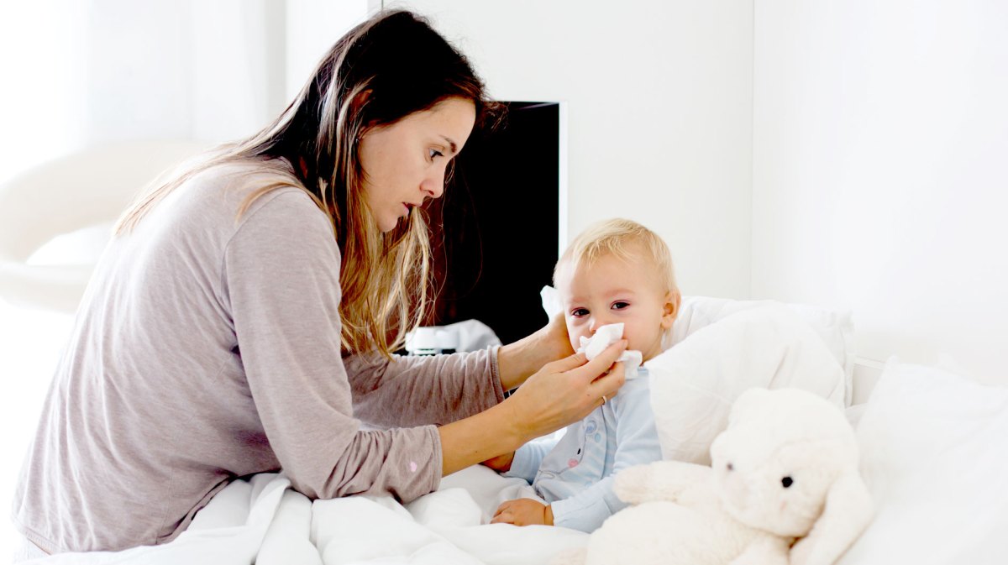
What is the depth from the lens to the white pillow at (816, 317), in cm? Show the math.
Edges: (681, 306), (854, 360)
True size across the line of sight ≈ 28.5 cm
Apparent size = sqrt((854 - 681)^2 + (360 - 306)^2) = 181 px
Focal length ≈ 800 px
Distance = focal length * true size / apparent size = 800 * 28.5 / 181 = 126.0 cm
